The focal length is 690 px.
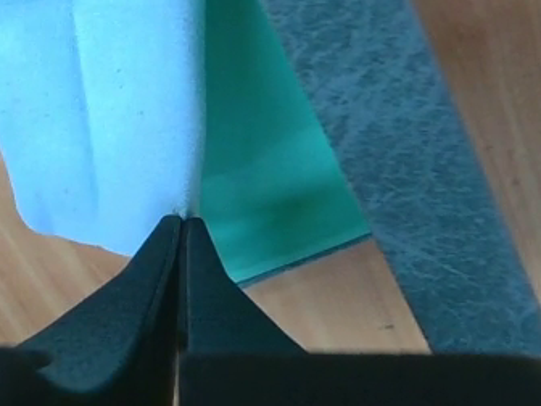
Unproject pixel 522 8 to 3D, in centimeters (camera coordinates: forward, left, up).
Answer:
(16.4, -5.9, 4.6)

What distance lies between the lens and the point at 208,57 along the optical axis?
16.5 centimetres

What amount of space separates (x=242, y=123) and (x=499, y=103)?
0.209 ft

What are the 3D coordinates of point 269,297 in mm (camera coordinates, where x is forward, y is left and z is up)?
(205, 1, -27)

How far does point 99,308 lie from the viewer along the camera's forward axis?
9.4 centimetres

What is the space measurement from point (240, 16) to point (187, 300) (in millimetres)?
83

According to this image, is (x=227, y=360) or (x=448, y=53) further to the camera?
(x=448, y=53)

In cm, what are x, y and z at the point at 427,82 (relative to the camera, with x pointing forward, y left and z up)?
(9.0, -2.0, 1.5)

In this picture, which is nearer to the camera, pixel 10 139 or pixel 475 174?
pixel 475 174

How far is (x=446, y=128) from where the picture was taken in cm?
9.2

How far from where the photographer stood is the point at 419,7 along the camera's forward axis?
0.542 ft

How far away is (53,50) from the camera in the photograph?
0.16 m

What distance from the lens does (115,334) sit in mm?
85

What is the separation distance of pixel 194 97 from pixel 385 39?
7.5 centimetres

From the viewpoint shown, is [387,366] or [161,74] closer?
[387,366]

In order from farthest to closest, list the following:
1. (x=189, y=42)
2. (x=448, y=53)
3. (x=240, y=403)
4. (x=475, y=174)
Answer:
(x=448, y=53)
(x=189, y=42)
(x=475, y=174)
(x=240, y=403)

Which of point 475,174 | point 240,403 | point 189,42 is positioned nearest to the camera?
point 240,403

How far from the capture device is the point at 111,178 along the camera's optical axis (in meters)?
0.17

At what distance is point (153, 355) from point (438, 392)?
1.95 inches

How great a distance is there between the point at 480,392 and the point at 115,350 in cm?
5.4

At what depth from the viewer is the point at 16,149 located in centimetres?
17.2

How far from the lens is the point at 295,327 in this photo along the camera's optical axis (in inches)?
8.21
